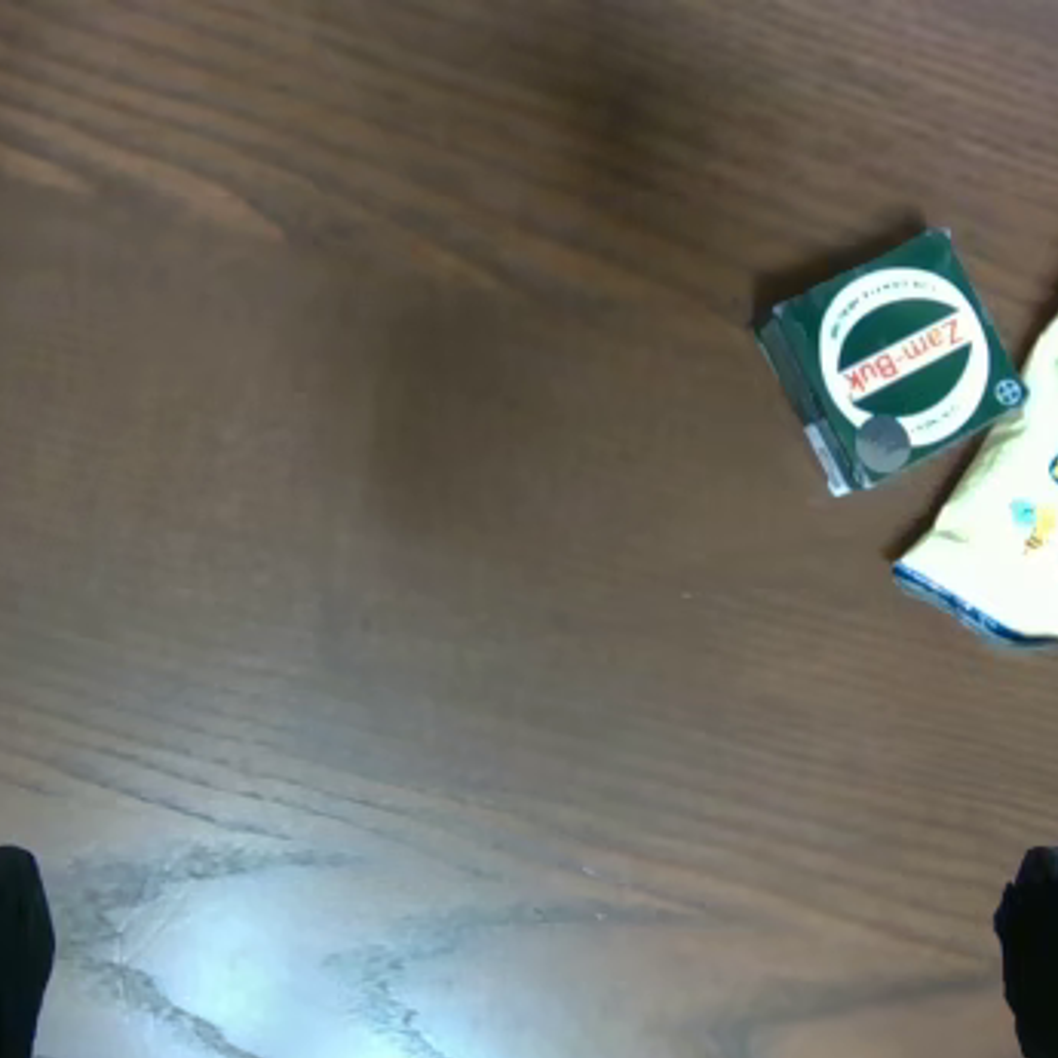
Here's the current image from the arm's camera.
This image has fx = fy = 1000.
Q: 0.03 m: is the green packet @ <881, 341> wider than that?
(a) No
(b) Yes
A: b
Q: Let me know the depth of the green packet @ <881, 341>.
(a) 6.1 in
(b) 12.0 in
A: b
